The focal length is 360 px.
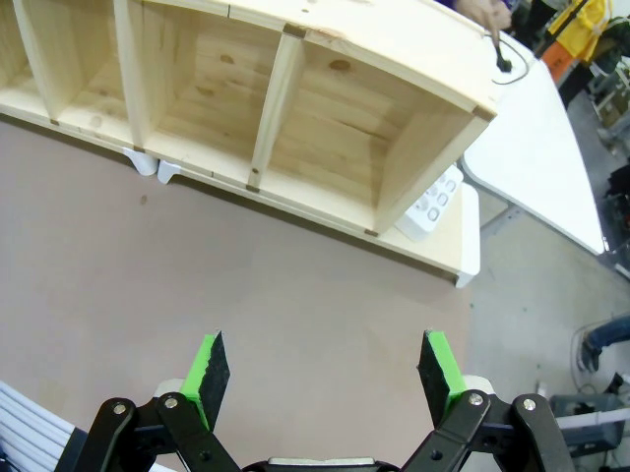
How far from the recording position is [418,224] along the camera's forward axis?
534 mm

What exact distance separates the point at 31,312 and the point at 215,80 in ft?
1.566

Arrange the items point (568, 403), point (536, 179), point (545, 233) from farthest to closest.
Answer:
1. point (545, 233)
2. point (568, 403)
3. point (536, 179)

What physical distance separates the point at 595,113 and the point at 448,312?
4.991 m

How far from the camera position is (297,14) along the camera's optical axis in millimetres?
275

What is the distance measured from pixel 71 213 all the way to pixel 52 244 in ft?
0.191

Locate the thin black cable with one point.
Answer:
(527, 66)

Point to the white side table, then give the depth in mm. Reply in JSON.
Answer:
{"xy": [532, 148], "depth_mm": 945}

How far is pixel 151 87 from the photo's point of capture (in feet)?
1.371

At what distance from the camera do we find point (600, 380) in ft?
5.869

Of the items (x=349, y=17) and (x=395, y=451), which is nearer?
(x=349, y=17)

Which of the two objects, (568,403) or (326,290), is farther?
(568,403)

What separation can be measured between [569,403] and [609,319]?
109.0 centimetres

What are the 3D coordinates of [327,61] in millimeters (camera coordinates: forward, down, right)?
(485, -274, 18)

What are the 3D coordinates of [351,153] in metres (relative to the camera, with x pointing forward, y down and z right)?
(0.580, -0.151, 0.061)

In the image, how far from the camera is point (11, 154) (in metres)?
0.472

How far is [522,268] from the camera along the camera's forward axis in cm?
193.6

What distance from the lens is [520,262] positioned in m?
1.952

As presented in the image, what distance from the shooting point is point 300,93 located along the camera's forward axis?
550 millimetres
